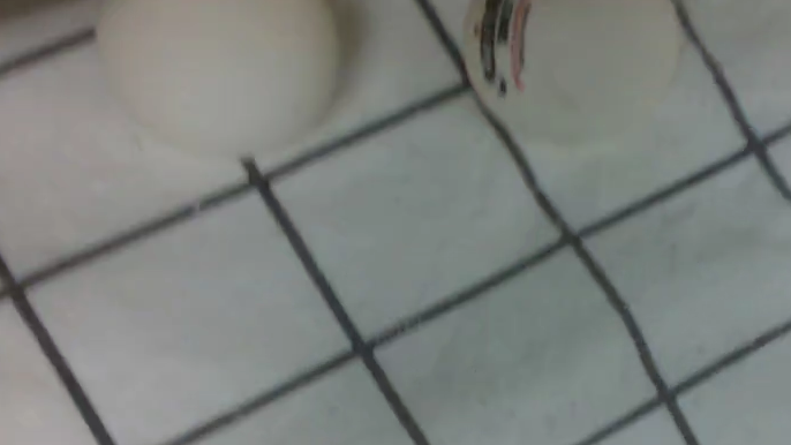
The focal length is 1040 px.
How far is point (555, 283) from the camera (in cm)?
20.8
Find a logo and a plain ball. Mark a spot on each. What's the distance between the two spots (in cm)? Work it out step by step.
Logo: at (502, 38), depth: about 18.2 cm
Plain ball: at (218, 38), depth: about 16.9 cm
Difference across the image: about 4.6 cm
Depth difference = 18.2 - 16.9 = 1.3 cm
Distance = sqrt(difference across the image^2 + depth difference^2) = sqrt(4.6^2 + 1.3^2) = 4.8 cm
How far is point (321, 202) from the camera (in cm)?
20.1
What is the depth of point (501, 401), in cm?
20.1
